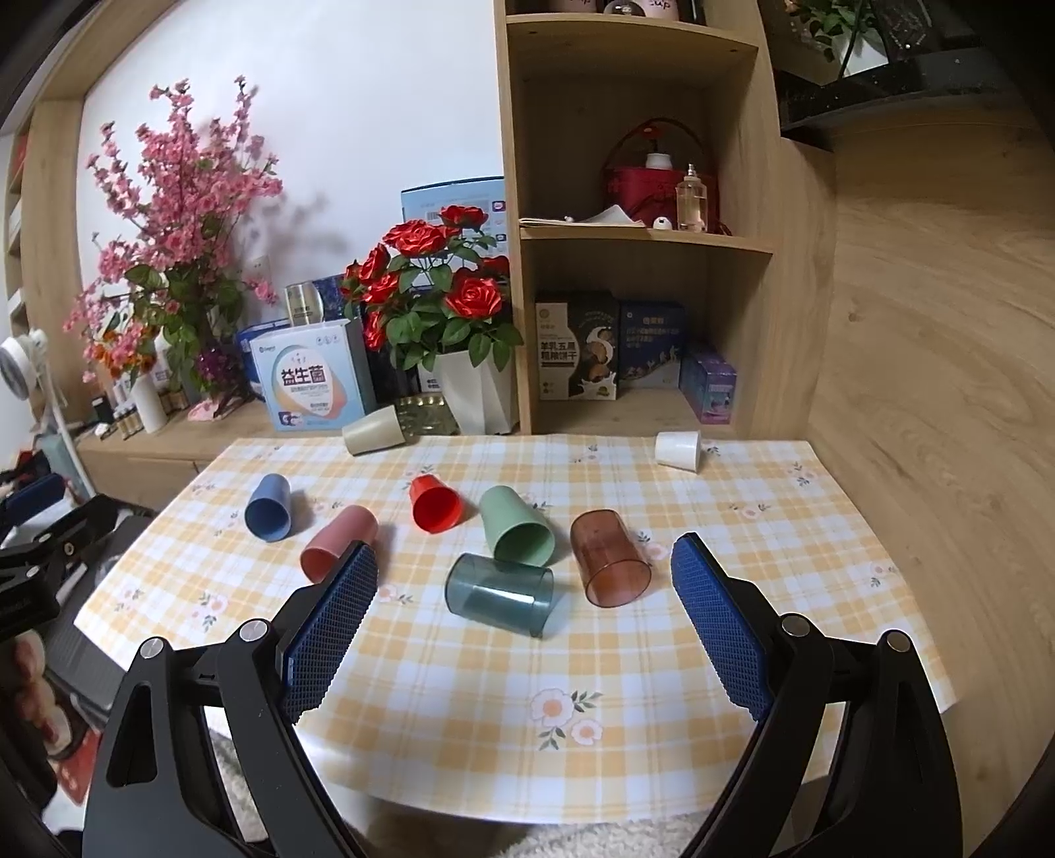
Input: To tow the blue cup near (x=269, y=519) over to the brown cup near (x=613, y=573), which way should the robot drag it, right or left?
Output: right
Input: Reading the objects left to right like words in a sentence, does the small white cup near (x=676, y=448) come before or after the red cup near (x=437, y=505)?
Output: after
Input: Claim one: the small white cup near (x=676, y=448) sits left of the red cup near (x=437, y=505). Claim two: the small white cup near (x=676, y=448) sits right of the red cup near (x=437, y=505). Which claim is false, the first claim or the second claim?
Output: the first claim
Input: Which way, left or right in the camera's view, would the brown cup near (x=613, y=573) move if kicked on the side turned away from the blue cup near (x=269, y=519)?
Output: left
